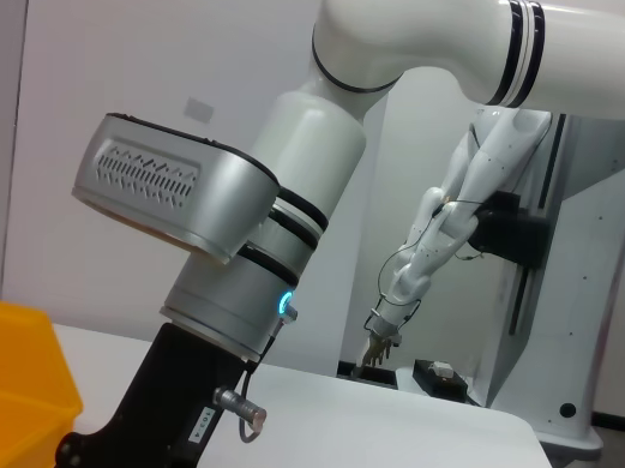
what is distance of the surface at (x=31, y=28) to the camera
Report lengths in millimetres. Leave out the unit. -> 797
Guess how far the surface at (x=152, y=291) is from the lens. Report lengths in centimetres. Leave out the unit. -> 84.5
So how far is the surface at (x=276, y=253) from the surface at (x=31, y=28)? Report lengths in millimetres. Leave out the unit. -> 545
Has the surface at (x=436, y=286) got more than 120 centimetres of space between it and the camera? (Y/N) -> Y
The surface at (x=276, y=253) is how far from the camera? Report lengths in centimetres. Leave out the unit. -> 39.1
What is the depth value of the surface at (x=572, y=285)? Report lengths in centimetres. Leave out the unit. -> 198.3
